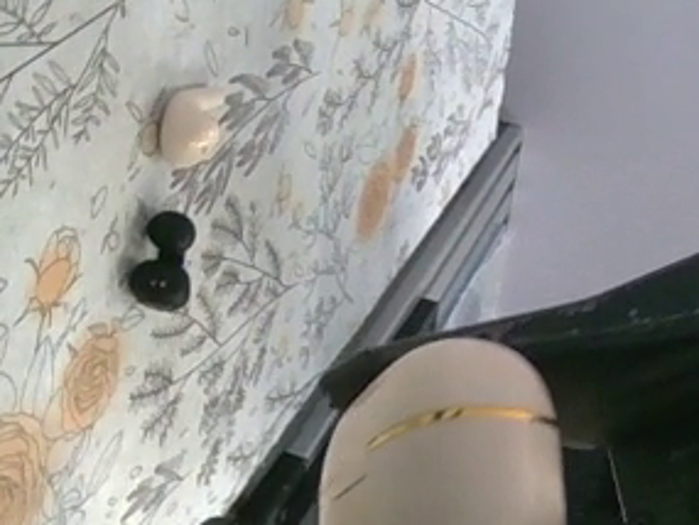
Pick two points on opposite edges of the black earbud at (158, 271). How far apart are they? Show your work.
Real size ≈ 2.6 cm
Endpoints: (156, 307), (164, 211)
Size in pixels = √((164 - 156)² + (307 - 211)²) = 96 px
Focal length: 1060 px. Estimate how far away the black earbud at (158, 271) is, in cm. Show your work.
Depth = focal length × real size / size in pixels = 1060 × 2.6 / 96 = 28.7 cm
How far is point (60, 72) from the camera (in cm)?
22.6
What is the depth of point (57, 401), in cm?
26.3
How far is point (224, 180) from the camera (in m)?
0.319
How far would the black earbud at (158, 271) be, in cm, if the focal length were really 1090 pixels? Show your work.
Depth = focal length × real size / size in pixels = 1090 × 2.6 / 96 = 29.5 cm
